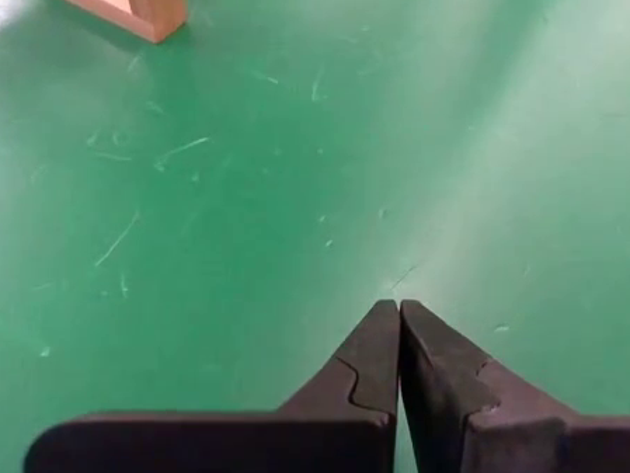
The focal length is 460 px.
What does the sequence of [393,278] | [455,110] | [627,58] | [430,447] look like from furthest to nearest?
1. [627,58]
2. [455,110]
3. [393,278]
4. [430,447]

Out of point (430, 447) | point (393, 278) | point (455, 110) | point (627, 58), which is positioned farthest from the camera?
point (627, 58)

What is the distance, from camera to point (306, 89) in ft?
0.571

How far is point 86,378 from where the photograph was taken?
0.377 ft

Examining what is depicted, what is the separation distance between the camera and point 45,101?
0.159 m

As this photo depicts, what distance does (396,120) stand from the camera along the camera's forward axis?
0.170 m

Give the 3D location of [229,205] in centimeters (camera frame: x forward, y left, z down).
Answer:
(14.4, 2.6, -1.0)

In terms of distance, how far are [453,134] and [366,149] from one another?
0.036m

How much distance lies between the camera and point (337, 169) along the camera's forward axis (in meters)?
0.156

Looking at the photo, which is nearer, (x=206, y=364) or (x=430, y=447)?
(x=430, y=447)

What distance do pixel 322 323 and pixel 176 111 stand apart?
0.297 ft

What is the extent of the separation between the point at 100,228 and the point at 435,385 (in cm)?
10.8

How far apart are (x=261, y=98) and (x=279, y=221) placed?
53 mm

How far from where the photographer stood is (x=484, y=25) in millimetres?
209

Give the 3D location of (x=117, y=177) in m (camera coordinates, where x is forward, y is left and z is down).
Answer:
(0.146, 0.060, -0.018)

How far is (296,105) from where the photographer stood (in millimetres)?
169

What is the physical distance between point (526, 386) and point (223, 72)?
0.505 ft

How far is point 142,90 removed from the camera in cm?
16.6

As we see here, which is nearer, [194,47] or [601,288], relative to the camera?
[601,288]

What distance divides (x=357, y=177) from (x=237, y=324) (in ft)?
0.209

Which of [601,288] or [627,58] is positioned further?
[627,58]

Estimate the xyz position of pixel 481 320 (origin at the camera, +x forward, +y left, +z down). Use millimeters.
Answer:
(131, -50, 25)

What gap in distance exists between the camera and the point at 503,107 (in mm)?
180
